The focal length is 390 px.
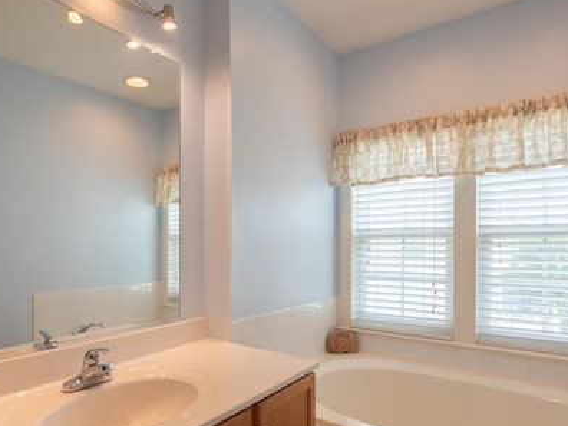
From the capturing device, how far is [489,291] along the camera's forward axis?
7.50 feet

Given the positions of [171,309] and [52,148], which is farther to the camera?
[171,309]

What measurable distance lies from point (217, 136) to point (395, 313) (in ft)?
5.35

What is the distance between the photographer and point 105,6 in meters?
1.49

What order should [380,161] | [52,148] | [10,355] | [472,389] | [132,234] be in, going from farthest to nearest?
[380,161], [472,389], [132,234], [52,148], [10,355]

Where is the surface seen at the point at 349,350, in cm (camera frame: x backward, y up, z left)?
(-256, -93, -43)

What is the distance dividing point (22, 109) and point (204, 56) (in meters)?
0.91

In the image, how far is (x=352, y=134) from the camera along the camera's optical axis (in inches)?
105

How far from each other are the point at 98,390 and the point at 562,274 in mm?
2266

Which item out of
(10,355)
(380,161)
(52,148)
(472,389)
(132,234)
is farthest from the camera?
(380,161)

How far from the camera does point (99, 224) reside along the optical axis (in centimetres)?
147

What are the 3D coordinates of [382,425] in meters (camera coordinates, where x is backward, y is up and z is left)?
(-2.23, -1.26, -0.57)

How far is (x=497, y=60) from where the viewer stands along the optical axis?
2.33 metres

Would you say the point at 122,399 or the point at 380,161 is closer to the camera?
the point at 122,399

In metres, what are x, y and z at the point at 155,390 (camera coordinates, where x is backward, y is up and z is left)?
(-1.26, -0.62, 0.45)

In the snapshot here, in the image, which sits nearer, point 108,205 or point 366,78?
point 108,205

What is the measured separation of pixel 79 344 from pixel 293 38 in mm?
1968

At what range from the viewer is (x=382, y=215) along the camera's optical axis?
8.70 feet

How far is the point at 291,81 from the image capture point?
2.32 meters

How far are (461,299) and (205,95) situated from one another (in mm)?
1842

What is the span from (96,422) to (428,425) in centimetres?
185

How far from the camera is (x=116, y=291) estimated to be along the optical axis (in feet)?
4.88

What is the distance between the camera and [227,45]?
6.08 feet
